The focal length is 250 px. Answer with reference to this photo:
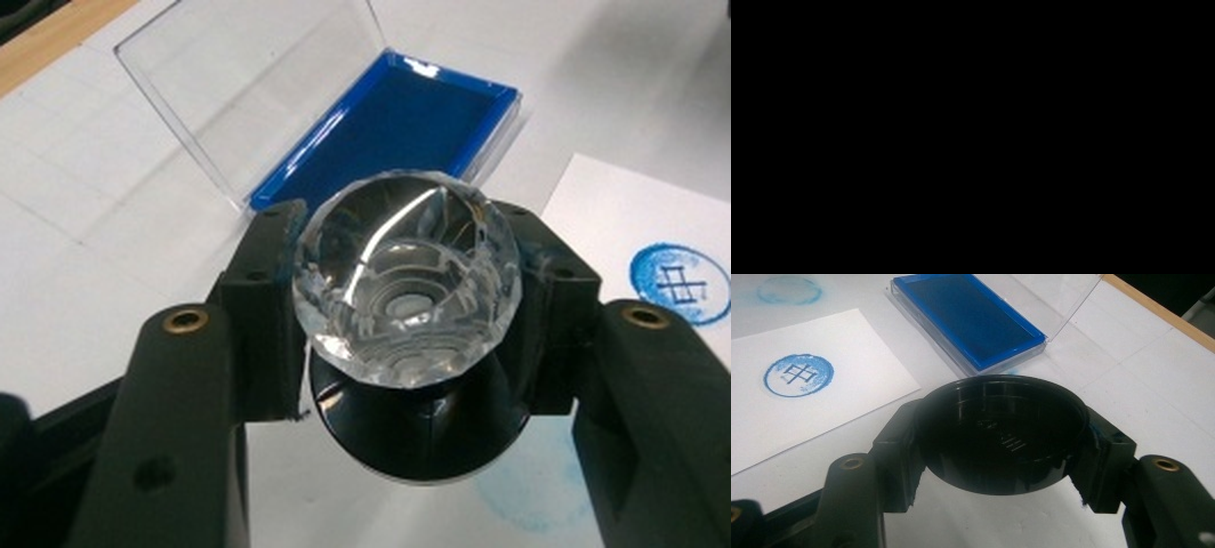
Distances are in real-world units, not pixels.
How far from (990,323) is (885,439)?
0.180m

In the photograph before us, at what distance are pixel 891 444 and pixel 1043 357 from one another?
7.72 inches

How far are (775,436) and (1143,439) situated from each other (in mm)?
262

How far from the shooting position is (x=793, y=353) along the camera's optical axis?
0.180 meters

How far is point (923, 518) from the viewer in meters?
0.135

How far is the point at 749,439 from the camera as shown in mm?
139

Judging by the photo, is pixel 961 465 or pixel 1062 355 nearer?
pixel 961 465

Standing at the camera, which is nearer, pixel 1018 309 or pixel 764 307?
pixel 764 307

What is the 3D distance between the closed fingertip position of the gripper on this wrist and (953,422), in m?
0.018

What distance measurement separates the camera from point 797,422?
15.1 centimetres

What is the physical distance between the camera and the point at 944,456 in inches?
3.06

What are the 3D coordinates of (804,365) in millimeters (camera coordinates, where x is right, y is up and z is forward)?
(-119, 33, 176)

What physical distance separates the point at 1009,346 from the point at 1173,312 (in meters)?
1.638

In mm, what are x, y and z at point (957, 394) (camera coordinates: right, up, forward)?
(-7, 8, 119)

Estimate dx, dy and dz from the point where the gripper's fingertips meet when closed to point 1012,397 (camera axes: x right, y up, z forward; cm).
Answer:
(1.1, 1.5, 1.1)

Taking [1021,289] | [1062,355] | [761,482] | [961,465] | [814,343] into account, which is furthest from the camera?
[1021,289]

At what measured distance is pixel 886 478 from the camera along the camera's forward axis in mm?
74

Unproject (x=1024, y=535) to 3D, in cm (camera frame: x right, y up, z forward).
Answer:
(3.0, -7.0, 14.1)

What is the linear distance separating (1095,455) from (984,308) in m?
0.195

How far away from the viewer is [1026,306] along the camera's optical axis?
28.3cm

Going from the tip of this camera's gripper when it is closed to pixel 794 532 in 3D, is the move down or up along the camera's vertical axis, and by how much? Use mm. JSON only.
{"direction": "down", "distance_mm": 22}

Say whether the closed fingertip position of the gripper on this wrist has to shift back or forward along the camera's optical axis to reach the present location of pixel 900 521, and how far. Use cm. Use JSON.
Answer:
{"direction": "forward", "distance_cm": 1.9}

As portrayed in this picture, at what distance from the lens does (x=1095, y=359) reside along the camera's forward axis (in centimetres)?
25.1

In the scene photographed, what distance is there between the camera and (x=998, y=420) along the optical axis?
0.379 feet

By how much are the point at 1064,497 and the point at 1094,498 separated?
3.39 inches

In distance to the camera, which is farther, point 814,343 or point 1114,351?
point 1114,351

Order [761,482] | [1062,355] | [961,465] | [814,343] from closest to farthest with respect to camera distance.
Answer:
1. [961,465]
2. [761,482]
3. [814,343]
4. [1062,355]
